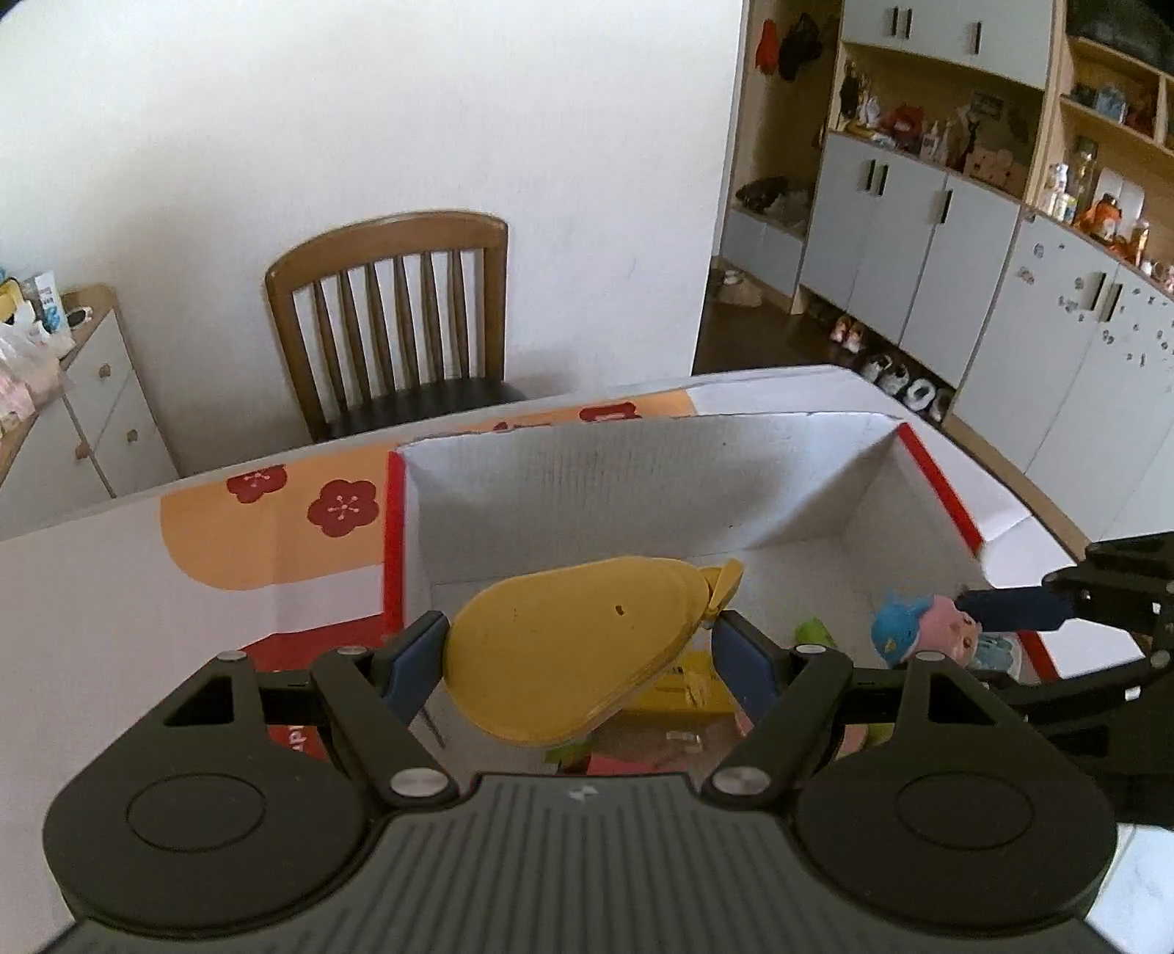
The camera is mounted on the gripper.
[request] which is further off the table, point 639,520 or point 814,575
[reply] point 639,520
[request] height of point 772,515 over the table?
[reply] 2.0 inches
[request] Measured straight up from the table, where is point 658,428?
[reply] 4.8 inches
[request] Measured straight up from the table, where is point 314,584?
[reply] 0.0 inches
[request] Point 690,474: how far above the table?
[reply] 3.6 inches
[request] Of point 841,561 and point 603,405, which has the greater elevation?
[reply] point 841,561
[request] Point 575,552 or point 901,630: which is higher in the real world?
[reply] point 901,630
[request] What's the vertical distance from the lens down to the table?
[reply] 11.0 inches
